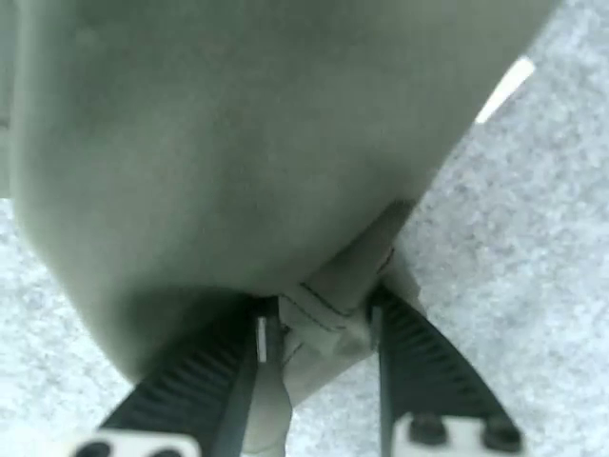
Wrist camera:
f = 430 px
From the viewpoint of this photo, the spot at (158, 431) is 7.9 centimetres away.
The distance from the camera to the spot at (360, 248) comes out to 11.9 centimetres.
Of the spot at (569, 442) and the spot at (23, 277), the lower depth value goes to the spot at (23, 277).
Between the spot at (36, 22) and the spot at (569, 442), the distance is 21.9 centimetres.
